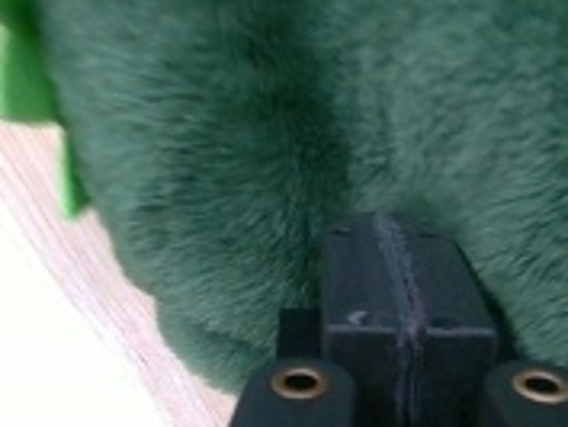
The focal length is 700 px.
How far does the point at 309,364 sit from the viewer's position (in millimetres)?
72

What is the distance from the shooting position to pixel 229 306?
0.322 ft

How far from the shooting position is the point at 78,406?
13.9cm

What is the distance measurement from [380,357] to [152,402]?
7.4cm

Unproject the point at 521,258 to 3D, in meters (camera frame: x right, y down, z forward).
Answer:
(0.029, 0.006, 0.085)

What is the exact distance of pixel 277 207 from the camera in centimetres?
9.6

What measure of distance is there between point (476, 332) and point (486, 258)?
0.66 inches

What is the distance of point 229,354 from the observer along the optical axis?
0.109 meters

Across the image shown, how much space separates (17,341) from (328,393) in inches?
3.99

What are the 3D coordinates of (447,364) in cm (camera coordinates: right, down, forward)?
(1.7, 1.6, 7.3)

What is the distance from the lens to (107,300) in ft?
0.492

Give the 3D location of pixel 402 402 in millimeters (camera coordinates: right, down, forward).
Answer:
(13, 21, 76)

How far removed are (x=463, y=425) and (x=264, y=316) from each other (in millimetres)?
33

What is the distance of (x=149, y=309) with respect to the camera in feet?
0.483

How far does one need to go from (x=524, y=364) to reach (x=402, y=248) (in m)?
0.024

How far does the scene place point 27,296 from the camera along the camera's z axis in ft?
0.505

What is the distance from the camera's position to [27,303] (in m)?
0.153

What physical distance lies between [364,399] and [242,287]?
2.8 cm
